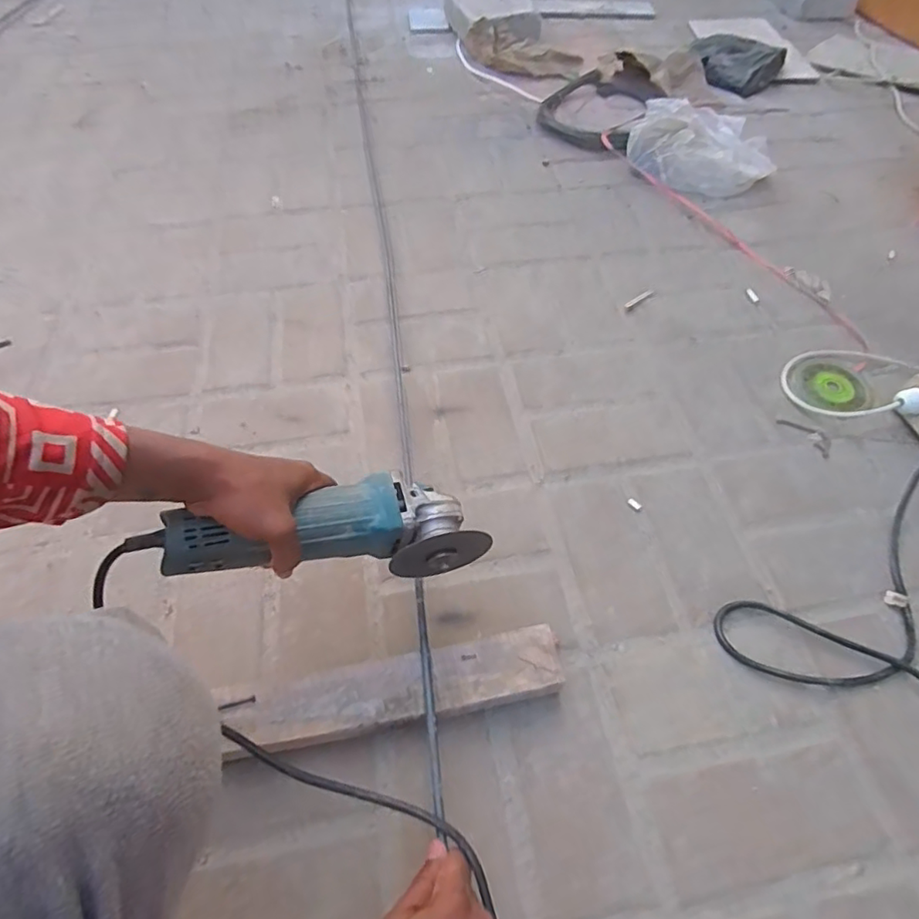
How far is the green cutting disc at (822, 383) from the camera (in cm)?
78.7
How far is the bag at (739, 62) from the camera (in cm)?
132.7
